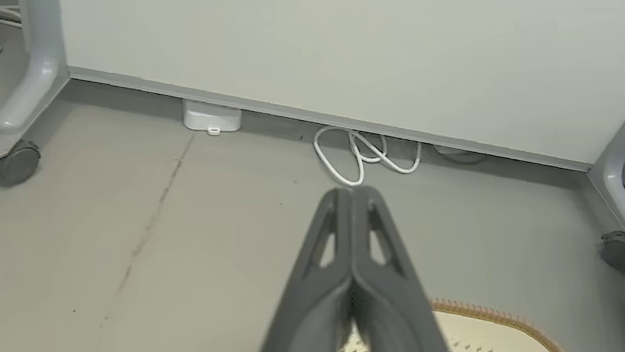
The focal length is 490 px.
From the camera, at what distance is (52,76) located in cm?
73.6

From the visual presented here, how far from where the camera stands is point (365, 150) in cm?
87.0

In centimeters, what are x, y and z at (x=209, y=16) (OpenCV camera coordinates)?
(-14.2, -22.5, 70.1)

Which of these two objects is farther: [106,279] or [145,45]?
[145,45]

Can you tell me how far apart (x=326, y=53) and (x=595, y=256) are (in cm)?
56.0

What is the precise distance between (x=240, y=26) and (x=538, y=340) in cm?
55.4

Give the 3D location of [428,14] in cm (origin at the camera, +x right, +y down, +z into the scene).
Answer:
(16.6, -23.1, 67.8)

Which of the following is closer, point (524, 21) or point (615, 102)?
point (524, 21)

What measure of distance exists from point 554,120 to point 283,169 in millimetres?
463

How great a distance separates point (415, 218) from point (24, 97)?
1.911ft

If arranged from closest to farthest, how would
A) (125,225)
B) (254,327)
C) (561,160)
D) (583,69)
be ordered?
(254,327) → (125,225) → (583,69) → (561,160)

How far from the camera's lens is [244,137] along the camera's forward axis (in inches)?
33.01

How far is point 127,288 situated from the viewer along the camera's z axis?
591 millimetres

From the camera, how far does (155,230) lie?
2.167ft

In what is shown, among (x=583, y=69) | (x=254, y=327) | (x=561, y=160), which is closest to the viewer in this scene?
(x=254, y=327)

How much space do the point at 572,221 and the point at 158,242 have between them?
2.265 ft

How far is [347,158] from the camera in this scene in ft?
2.780

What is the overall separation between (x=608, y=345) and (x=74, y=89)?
91.8cm

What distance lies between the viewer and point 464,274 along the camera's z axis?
69.8 cm

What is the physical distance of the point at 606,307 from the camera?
69.9cm

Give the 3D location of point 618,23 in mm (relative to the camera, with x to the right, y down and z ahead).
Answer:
(452, -226, 668)

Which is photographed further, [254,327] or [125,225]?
[125,225]

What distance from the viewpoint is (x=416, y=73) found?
74.3 cm
